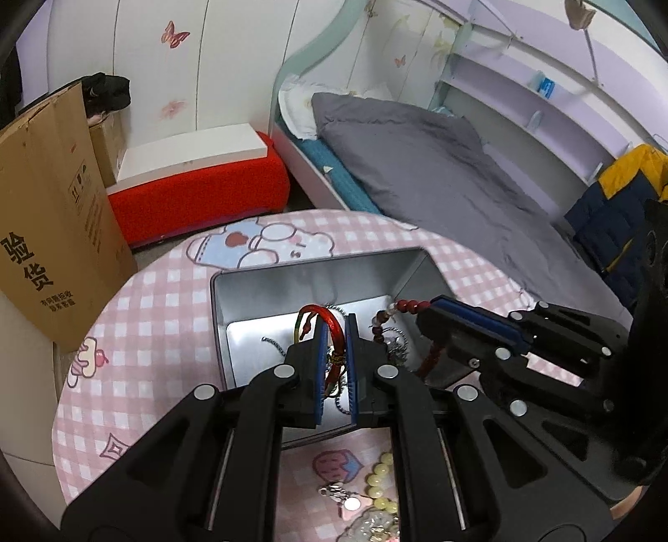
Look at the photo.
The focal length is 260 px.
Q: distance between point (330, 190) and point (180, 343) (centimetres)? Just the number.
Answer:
75.2
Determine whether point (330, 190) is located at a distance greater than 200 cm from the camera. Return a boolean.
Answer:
False
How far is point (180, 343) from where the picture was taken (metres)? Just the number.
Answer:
0.153
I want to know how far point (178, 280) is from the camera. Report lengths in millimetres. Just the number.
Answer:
183
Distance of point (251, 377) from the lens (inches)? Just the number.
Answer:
6.0
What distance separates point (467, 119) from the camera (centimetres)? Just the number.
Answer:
140.6
